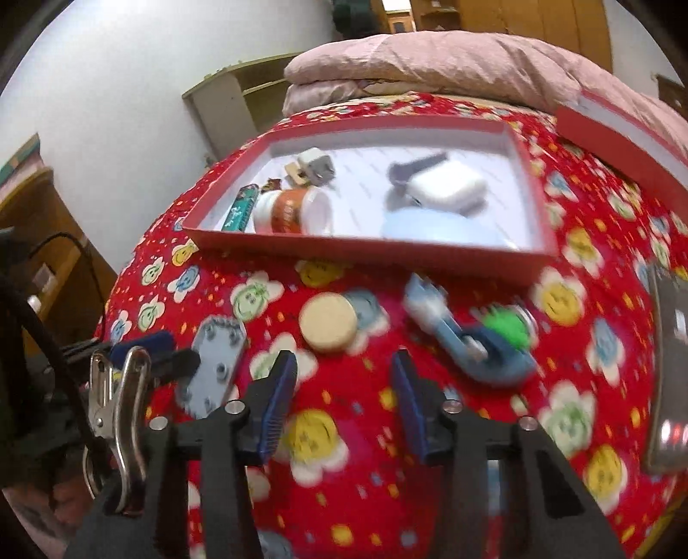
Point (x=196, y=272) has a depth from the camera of two hundred nine millimetres.
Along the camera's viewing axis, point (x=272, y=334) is one hundred fifty-four millimetres out.
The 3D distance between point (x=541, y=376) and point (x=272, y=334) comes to one hundred fifty-three millimetres.
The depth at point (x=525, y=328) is one hundred two millimetres.
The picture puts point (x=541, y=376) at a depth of one hundred one millimetres.
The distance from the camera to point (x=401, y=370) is one hundred one millimetres.
